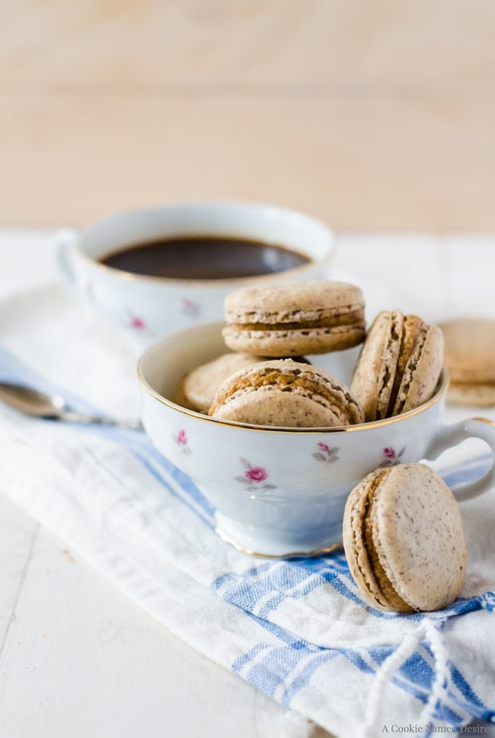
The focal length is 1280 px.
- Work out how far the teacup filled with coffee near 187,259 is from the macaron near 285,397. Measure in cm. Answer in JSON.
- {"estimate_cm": 17.6}
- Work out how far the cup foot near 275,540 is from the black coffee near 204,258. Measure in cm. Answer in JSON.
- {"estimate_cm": 16.6}
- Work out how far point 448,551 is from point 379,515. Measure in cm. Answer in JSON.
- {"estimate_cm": 2.7}
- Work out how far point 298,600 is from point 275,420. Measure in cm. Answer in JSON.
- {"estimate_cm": 5.5}
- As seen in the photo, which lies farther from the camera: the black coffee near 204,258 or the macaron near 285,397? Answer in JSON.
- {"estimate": "black coffee"}
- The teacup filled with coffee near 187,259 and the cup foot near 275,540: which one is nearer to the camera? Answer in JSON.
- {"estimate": "cup foot"}
